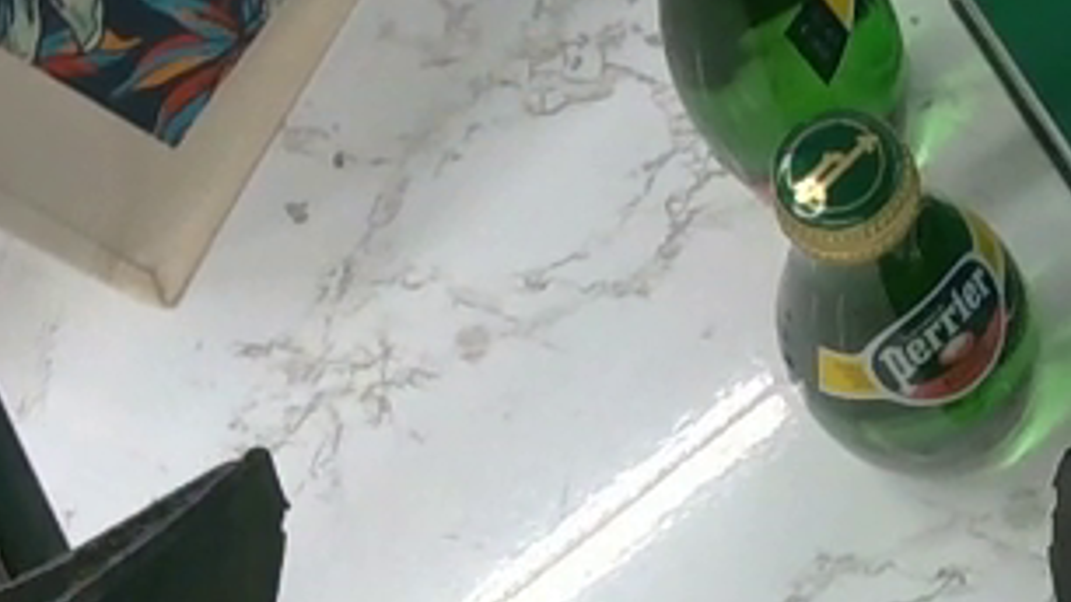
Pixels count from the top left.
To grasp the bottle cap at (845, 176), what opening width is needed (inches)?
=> 1.1 in
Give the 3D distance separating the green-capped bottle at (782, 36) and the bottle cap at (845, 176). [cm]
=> 10.2 cm
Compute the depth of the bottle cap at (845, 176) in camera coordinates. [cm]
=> 25.8 cm
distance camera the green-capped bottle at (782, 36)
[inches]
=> 13.8 in
